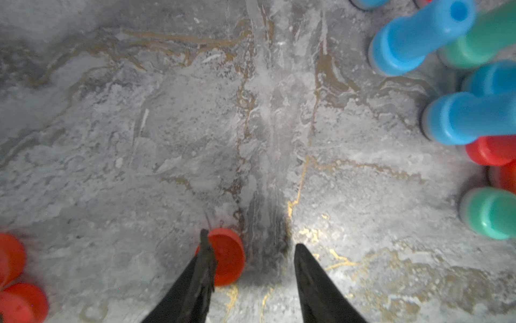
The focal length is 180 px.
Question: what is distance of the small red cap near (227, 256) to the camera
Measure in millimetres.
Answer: approx. 95 mm

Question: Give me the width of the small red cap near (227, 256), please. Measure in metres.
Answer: approx. 0.016 m

